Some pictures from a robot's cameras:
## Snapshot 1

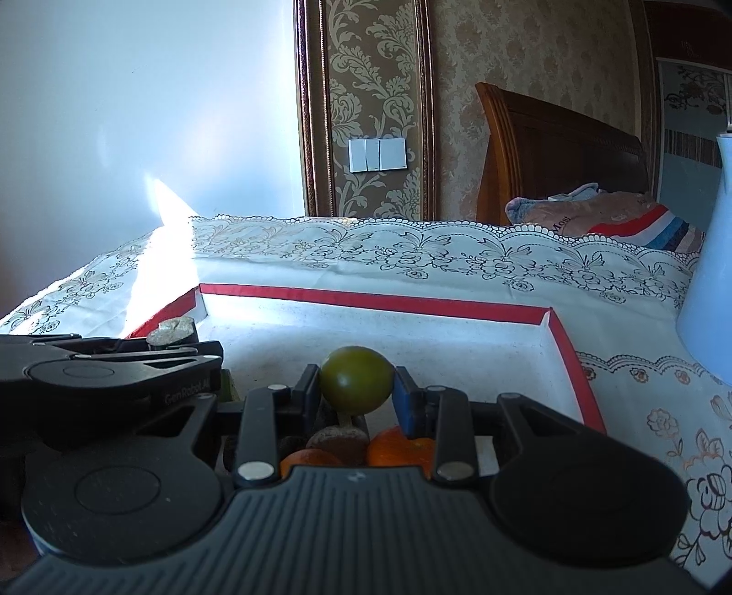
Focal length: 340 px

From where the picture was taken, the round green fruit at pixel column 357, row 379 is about 0.129m away.
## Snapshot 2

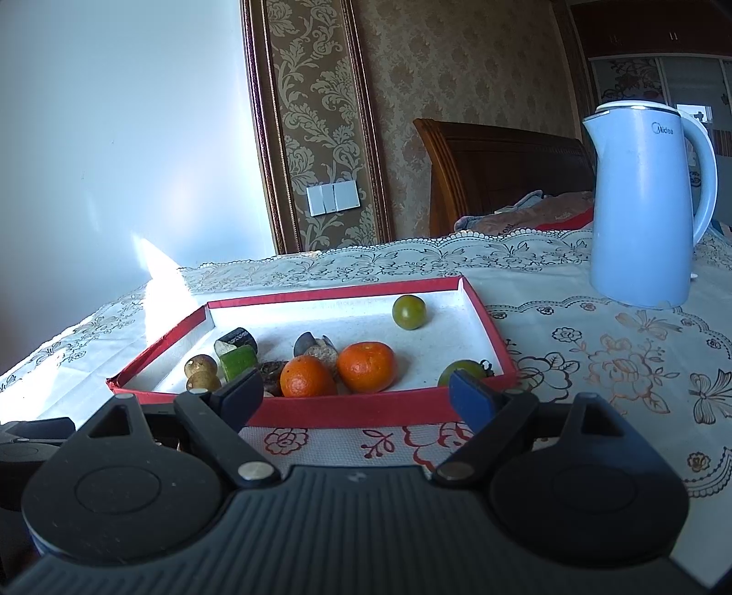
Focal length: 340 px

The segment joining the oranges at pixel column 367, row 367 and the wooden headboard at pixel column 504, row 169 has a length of 1.468m.
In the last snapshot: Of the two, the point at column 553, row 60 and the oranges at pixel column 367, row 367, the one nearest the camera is the oranges at pixel column 367, row 367.
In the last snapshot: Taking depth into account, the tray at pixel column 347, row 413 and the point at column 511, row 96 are 1.951m apart.
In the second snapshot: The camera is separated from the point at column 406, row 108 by 1.169m.
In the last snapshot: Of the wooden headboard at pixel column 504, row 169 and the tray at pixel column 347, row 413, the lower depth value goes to the tray.
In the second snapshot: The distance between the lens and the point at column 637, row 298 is 0.284m.
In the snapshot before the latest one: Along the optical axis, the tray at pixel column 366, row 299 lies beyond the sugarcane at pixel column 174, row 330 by 0.093m.
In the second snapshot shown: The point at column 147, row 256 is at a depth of 0.842m.
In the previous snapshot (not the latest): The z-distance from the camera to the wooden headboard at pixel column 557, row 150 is 1.120m.
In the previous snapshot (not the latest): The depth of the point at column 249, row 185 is 0.820m.
